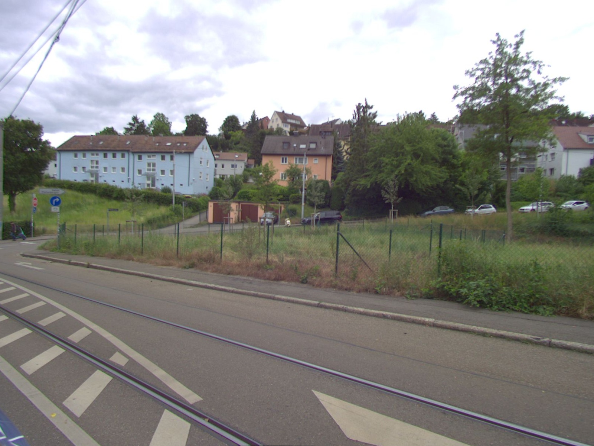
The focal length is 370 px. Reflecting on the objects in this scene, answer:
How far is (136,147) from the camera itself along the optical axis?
71059 millimetres

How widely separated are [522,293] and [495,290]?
420 millimetres

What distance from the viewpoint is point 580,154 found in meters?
68.0

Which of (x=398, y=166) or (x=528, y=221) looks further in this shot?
(x=398, y=166)

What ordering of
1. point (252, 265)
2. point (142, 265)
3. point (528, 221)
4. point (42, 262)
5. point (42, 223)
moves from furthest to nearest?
1. point (42, 223)
2. point (528, 221)
3. point (42, 262)
4. point (142, 265)
5. point (252, 265)

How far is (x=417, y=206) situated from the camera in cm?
4762

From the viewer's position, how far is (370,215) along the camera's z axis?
152 feet

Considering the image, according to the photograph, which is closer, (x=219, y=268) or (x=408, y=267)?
(x=408, y=267)

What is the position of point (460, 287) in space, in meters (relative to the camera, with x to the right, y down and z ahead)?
(3.30, 1.27, 7.67)

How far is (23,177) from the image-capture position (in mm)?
47483

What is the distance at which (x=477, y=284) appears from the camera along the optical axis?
7193mm

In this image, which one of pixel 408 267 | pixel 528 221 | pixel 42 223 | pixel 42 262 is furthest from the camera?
pixel 42 223

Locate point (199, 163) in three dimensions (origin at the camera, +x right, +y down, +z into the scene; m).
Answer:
(-18.77, -11.14, 70.70)

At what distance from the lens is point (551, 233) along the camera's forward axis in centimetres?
3301

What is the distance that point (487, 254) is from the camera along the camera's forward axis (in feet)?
25.3

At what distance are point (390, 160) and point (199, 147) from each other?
137 ft

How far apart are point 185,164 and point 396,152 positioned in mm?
40079

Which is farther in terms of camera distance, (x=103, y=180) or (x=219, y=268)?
(x=103, y=180)

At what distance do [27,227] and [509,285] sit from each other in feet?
135

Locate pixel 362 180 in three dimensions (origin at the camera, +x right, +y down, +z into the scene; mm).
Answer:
(7640, -4847, 44085)

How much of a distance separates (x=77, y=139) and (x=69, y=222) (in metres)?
43.0

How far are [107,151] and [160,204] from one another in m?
25.3

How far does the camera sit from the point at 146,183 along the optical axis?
69.8 meters
